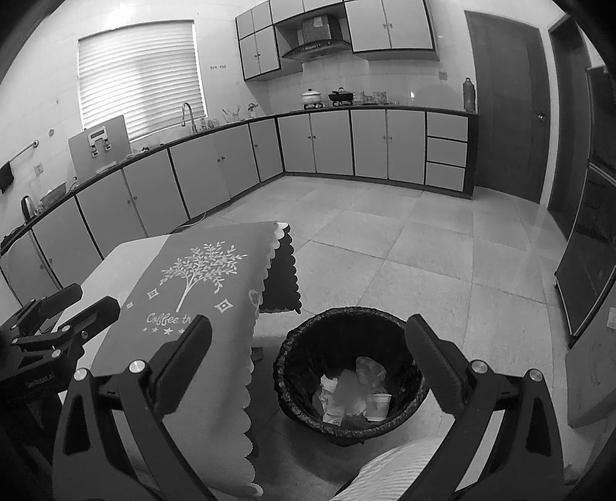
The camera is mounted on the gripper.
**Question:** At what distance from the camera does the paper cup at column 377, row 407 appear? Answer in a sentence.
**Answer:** From the lens, the paper cup at column 377, row 407 is about 48.4 centimetres away.

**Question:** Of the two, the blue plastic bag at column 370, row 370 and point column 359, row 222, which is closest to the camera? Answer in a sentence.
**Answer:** Between the blue plastic bag at column 370, row 370 and point column 359, row 222, the one more in the foreground is the blue plastic bag at column 370, row 370.

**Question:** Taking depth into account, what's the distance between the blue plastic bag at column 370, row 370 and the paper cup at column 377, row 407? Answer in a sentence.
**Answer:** The estimated distance from the paper cup at column 377, row 407 to the blue plastic bag at column 370, row 370 is 11.8 centimetres.

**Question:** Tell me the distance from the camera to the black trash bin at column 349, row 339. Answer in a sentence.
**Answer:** From the lens, the black trash bin at column 349, row 339 is about 61.5 centimetres away.

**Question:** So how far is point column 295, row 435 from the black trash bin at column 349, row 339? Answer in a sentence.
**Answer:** The vector from point column 295, row 435 to the black trash bin at column 349, row 339 has a length of 35.3 centimetres.

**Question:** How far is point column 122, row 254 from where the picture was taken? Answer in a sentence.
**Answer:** Relative to the camera, point column 122, row 254 sits at a depth of 57.5 centimetres.

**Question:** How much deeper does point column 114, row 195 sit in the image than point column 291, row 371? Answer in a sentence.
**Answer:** Depth-wise, point column 114, row 195 exceeds point column 291, row 371 by 77.7 centimetres.

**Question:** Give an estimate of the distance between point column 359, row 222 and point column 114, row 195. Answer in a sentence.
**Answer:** Between point column 359, row 222 and point column 114, row 195, the distance is 183.5 centimetres.

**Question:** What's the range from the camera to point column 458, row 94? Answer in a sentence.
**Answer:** From where the picture was taken, point column 458, row 94 is about 161.0 centimetres away.

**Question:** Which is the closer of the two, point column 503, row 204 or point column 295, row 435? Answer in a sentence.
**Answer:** Of point column 503, row 204 and point column 295, row 435, the shallower in depth is point column 295, row 435.

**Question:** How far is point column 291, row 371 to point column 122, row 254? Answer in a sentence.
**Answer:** Measured in 3D, the distance from point column 291, row 371 to point column 122, row 254 is 61.8 centimetres.

